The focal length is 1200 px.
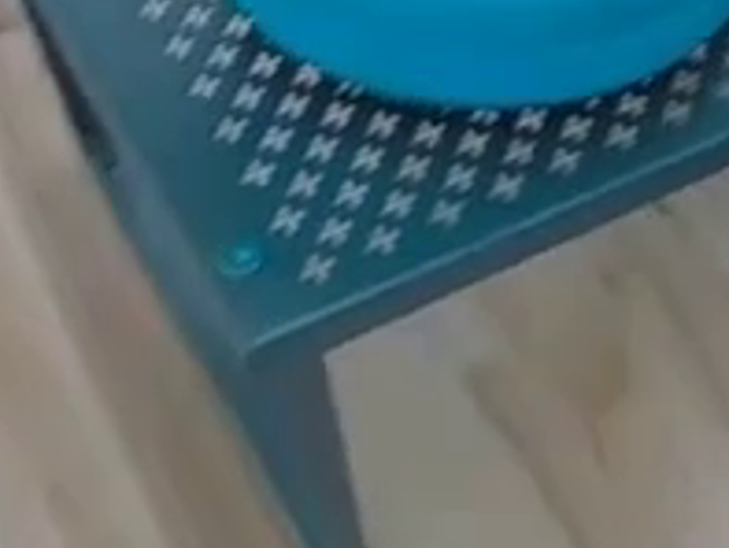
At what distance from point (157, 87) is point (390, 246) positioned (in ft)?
0.253

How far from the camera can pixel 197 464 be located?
40.7cm

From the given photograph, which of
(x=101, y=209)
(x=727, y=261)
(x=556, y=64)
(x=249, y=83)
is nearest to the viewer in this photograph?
(x=556, y=64)

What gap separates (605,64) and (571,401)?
6.40 inches

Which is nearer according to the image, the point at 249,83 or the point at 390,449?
the point at 249,83

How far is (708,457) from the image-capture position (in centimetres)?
38.6

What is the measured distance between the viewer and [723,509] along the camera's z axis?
1.228 ft

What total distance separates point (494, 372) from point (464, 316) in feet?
0.084

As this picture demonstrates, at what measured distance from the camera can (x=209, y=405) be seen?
420mm

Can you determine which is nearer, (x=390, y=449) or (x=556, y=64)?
(x=556, y=64)

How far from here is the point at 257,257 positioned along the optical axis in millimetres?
279

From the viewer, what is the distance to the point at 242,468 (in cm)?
40.4

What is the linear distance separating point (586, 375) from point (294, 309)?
17.0 cm

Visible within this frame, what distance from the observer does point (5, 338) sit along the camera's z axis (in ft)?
1.461

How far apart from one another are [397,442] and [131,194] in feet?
0.486

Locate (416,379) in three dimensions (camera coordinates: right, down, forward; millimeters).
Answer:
(19, 36, 417)

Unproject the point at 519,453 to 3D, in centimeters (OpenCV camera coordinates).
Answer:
(5.2, 6.0, 39.6)

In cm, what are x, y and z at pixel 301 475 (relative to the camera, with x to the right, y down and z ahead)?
(-1.6, 5.3, 31.8)

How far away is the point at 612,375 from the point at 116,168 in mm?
206

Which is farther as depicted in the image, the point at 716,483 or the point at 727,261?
the point at 727,261

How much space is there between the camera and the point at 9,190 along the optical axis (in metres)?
0.486

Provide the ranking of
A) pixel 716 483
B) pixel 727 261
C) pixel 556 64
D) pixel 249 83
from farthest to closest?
pixel 727 261 → pixel 716 483 → pixel 249 83 → pixel 556 64

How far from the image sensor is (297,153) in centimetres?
29.7
